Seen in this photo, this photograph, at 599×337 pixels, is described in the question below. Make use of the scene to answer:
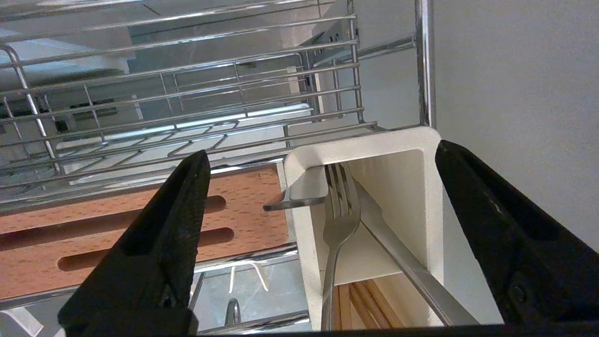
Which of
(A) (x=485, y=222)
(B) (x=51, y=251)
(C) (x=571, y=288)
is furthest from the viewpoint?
(B) (x=51, y=251)

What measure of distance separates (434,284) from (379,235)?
4.2cm

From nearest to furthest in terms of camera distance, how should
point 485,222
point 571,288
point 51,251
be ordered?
1. point 571,288
2. point 485,222
3. point 51,251

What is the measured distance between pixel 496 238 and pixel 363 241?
0.382 feet

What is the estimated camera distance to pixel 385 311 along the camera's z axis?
0.212 m

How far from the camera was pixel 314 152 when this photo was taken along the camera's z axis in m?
0.148

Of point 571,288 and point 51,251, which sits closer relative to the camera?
point 571,288

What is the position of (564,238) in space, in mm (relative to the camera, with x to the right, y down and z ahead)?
(61, 15, 70)

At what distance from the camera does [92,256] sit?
15.8 cm

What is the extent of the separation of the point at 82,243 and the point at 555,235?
18.6cm

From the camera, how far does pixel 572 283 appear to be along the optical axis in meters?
0.061

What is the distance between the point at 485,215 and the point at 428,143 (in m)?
0.073

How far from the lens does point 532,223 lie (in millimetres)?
77

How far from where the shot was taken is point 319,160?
14.9 centimetres

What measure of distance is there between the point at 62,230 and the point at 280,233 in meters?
0.110

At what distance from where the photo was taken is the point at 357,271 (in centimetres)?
18.0

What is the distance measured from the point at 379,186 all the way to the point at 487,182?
0.380 feet

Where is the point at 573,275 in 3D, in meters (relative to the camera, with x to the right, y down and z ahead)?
(0.057, 0.021, 0.063)

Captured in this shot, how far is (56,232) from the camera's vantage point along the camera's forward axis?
152mm

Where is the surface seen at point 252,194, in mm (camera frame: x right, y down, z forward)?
(-24, 10, 152)

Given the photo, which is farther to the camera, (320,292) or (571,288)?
(320,292)

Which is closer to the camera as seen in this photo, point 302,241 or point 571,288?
point 571,288

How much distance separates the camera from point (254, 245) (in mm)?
159
